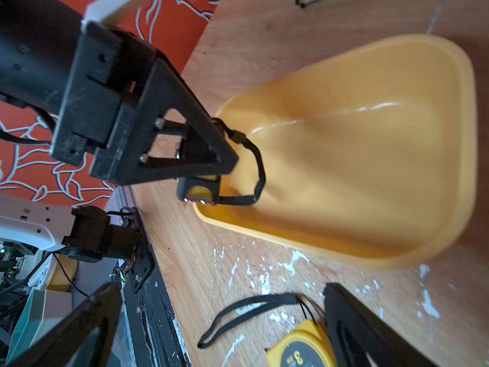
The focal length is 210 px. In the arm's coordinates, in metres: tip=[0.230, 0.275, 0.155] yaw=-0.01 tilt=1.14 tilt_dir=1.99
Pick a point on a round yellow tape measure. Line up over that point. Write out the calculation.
Round yellow tape measure: at (303, 349)
Spot straight below the gripper: (330, 299)
Gap right in the image ≈ -0.022 m
Gap up in the image ≈ -0.033 m
Image right, in the arm's axes = (cos(yaw), sin(yaw)) = (cos(-0.01), sin(-0.01)) = (1.000, -0.010)
Image up, in the arm's axes = (-sin(yaw), cos(yaw)) = (0.010, 1.000)
Move = gap right × image right + gap up × image up = -0.022 × (1.000, -0.010) + (-0.033) × (0.010, 1.000) = (-0.022, -0.033) m
Target = tip + move = (0.230, 0.275) + (-0.022, -0.033) = (0.208, 0.242) m
Length of the move = √((-0.022)² + (-0.033)²) = 0.040 m
Lined up already (within 0.02 m)? 0.040 ≥ 0.02, so no
